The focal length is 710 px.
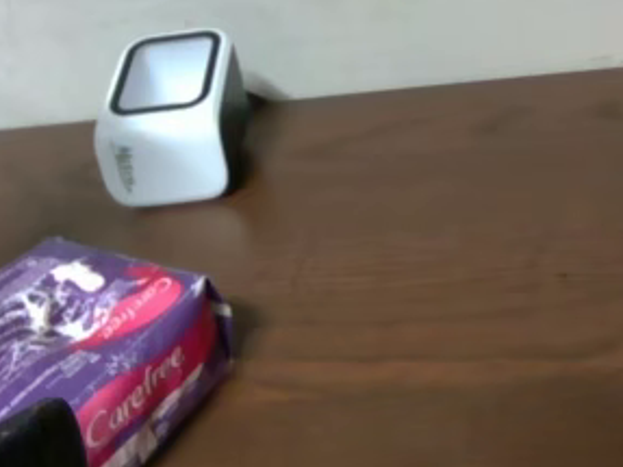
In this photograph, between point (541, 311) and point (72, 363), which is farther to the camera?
point (541, 311)

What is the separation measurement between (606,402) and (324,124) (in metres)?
0.345

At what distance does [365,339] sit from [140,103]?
249mm

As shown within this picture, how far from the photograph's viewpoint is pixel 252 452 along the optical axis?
317mm

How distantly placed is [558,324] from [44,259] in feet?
0.827

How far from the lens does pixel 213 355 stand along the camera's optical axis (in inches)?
13.22

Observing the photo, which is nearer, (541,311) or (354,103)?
(541,311)

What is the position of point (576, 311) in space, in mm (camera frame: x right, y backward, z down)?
(132, -337, 39)

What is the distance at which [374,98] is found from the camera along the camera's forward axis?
1.947ft

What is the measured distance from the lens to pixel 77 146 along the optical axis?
25.01 inches

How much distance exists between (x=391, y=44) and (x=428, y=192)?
17.6 cm

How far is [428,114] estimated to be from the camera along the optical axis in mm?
550

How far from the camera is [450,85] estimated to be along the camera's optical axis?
0.588 m

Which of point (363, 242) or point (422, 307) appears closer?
point (422, 307)

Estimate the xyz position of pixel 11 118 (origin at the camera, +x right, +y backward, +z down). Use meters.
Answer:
(-0.272, -0.692, -0.107)

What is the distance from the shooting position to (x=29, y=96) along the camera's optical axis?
674mm

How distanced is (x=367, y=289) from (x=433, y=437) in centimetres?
10.8

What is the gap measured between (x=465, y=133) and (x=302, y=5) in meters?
0.175

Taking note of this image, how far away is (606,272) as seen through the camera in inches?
14.00

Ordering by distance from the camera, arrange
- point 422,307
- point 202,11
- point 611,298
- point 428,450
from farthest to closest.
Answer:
point 202,11, point 422,307, point 611,298, point 428,450

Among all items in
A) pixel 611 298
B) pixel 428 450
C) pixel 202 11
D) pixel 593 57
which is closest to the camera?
pixel 428 450

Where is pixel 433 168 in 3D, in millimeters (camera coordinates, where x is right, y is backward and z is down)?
(85, -481, -45)

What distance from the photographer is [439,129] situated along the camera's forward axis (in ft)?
1.720
